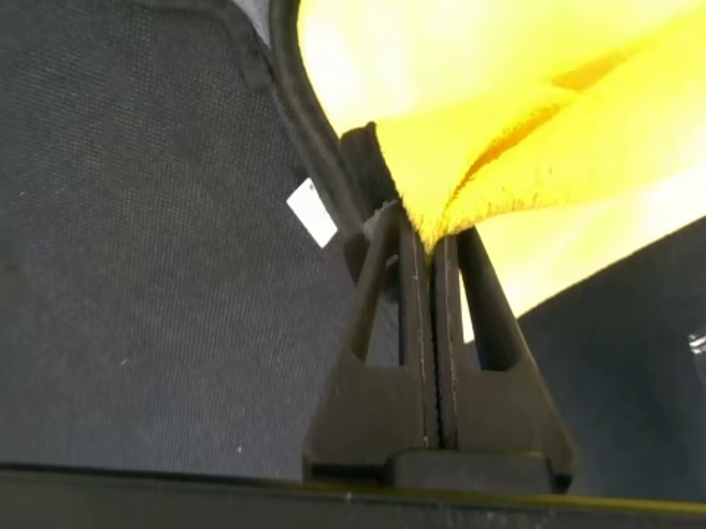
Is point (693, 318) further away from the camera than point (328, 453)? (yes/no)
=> Yes
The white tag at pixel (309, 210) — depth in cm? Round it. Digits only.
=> 20
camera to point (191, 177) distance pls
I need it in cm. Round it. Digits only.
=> 20
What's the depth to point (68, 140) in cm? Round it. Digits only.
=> 19
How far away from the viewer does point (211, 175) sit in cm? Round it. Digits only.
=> 19
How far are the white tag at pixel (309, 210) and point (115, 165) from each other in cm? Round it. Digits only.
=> 8
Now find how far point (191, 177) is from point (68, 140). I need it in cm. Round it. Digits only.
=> 5
